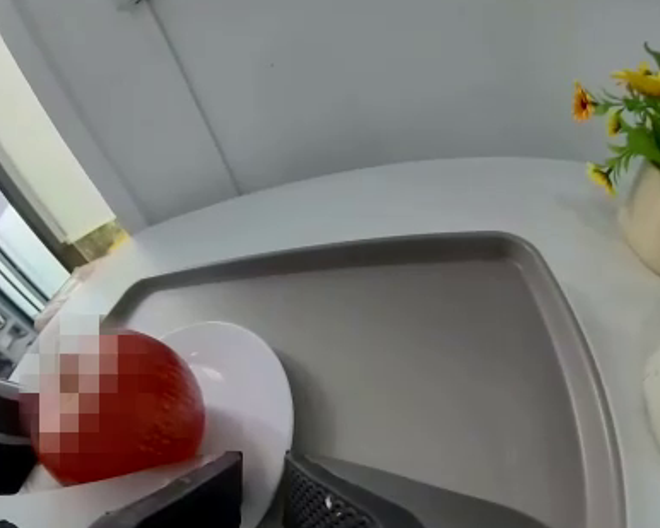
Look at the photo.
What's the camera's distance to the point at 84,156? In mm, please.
474 mm.
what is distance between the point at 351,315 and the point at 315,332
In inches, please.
Estimated: 1.0 in.
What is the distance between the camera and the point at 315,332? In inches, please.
Its depth is about 6.6 in.
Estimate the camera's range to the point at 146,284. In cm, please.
The camera is 25.0 cm from the point at 146,284.
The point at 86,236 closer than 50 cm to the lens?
Nope
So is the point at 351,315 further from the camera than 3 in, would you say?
Yep
